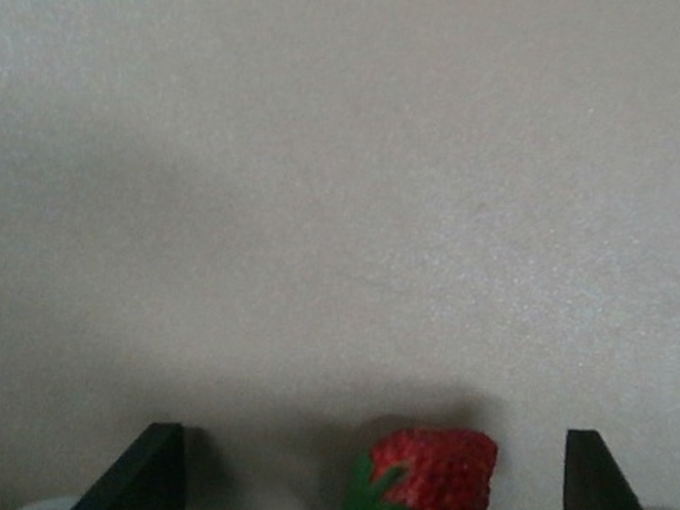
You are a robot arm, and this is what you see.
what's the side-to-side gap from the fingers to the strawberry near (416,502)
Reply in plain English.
Approximately 1.0 cm to the right.
